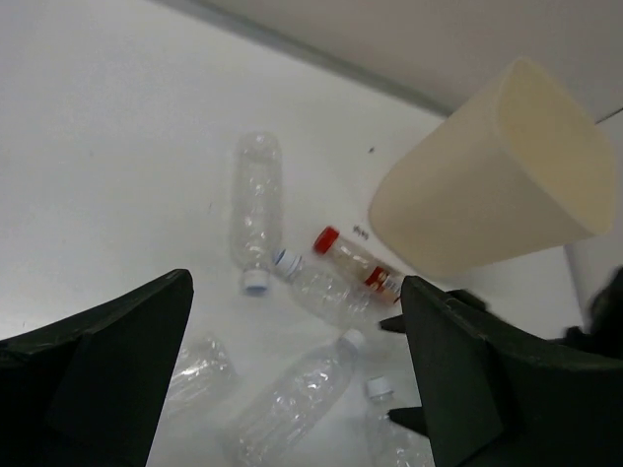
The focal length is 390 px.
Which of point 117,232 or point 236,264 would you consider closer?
point 117,232

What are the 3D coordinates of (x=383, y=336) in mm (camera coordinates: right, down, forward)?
(106, 150, 563)

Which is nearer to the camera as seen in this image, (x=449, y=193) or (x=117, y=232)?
(x=117, y=232)

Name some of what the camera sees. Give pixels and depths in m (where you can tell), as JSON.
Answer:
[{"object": "red-capped bottle", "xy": [355, 259], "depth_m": 0.539}, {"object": "clear bottle", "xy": [325, 289]}]

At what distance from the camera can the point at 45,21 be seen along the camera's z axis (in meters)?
0.494

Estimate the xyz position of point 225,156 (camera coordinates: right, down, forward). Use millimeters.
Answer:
(-122, -109, 547)

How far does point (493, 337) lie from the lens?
0.084 meters

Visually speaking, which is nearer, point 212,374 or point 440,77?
point 212,374

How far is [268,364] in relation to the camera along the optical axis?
1.555 feet

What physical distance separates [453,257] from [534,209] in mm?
155

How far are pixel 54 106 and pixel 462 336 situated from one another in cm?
53.7

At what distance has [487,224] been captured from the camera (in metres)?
0.478

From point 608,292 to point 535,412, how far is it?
0.263m

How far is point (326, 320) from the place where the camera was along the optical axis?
0.530 meters

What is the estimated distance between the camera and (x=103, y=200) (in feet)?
1.481

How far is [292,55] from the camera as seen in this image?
682mm

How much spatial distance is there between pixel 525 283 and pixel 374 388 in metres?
0.444

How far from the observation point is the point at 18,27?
0.475m
